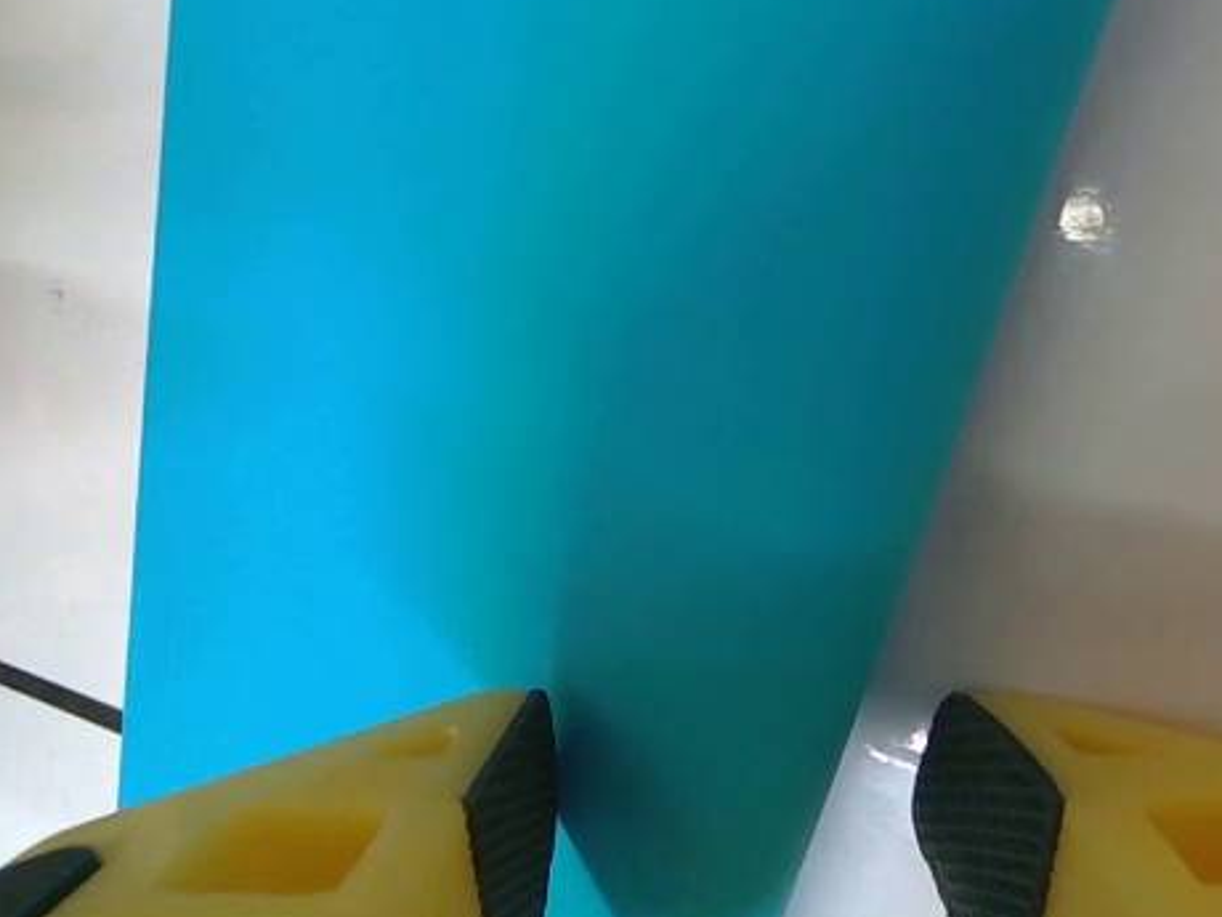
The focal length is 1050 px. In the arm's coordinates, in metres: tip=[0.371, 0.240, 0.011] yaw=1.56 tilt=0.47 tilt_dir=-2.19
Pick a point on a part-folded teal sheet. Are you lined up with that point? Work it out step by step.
Part-folded teal sheet: pixel (636, 46)
Going straight down, the gripper lands at: (760, 739)
Gap right in the picture: about -0.008 m
Gap up in the picture: about 0.060 m
Picture right, in the arm's axes = (cos(yaw), sin(yaw)) = (cos(1.56), sin(1.56)) = (0.011, 1.000)
Picture up, in the arm's axes = (-sin(yaw), cos(yaw)) = (-1.000, 0.011)
Move = gap right * picture right + gap up * picture up = -0.008 * (0.011, 1.000) + 0.060 * (-1.000, 0.011) = (-0.060, -0.007) m
Goal = tip + move = (0.371, 0.240) + (-0.060, -0.007) = (0.311, 0.233) m
Distance to move = sqrt((-0.060)^2 + (-0.007)^2) = 0.060 m
Lined up (within 0.02 m)? 0.060 >= 0.02, so no
